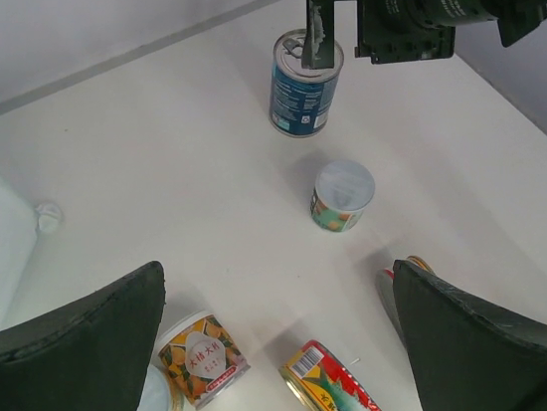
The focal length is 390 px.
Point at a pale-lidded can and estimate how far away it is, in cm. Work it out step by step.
Position in the image: (197, 351)
Edge pixels: (177, 324), (224, 388)
Size in the image = √((224 - 177)² + (388 - 324)²) = 79 px
Actual size ≈ 7.3 cm
Depth = focal length × actual size / size in the image = 390 × 7.3 / 79 = 36.0 cm
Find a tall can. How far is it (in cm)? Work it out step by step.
Position in the image: (301, 98)
Edge pixels: (273, 76), (333, 93)
Size in the image = √((333 - 273)² + (93 - 76)²) = 62 px
Actual size ≈ 7.7 cm
Depth = focal length × actual size / size in the image = 390 × 7.7 / 62 = 48.4 cm
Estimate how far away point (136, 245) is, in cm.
46.1
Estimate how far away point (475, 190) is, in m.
0.53
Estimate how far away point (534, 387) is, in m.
0.07
